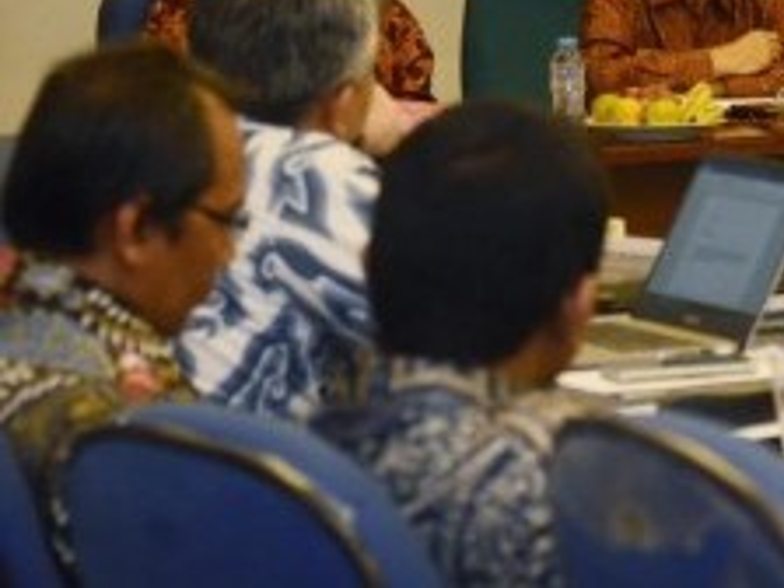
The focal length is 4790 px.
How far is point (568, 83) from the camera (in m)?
8.110
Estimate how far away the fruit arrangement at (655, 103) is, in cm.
772.5
